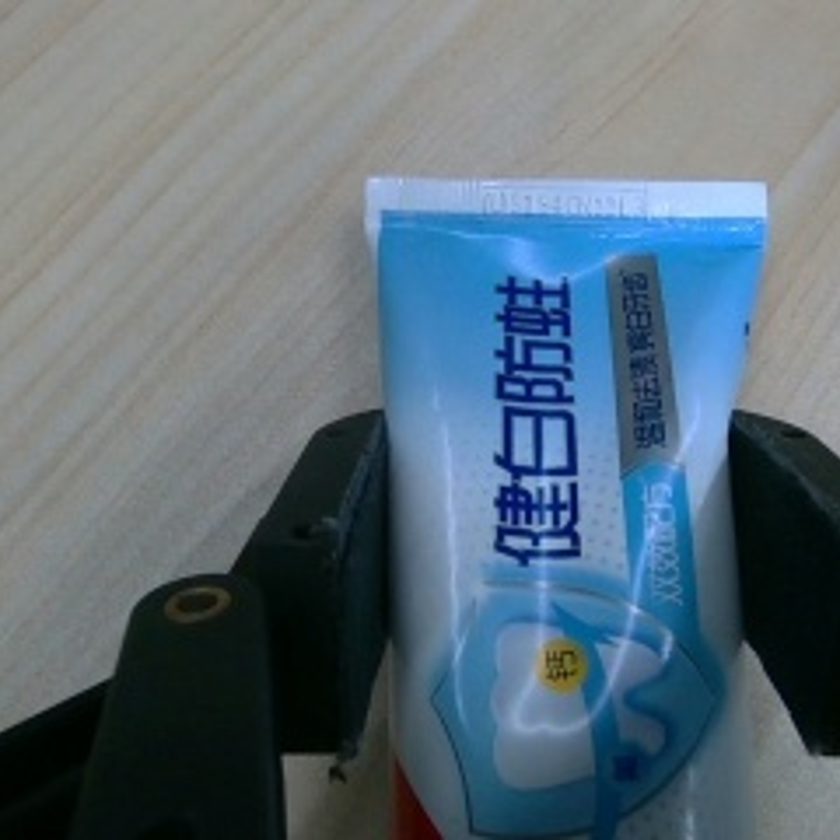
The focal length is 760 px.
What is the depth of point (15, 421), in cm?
11.6
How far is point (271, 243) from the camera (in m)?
0.123
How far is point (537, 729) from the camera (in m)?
0.076
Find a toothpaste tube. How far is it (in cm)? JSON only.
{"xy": [568, 288], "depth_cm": 9.0}
